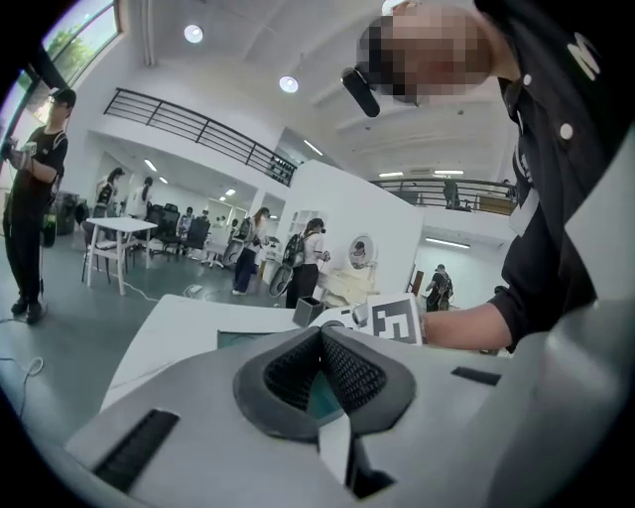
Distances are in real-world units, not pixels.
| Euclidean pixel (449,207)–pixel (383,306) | 4.28 m. |
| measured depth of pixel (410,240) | 1.92 m. |
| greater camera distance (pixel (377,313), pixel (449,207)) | Pixel (449,207). |
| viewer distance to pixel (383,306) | 0.17 m. |
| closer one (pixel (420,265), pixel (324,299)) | Pixel (324,299). |
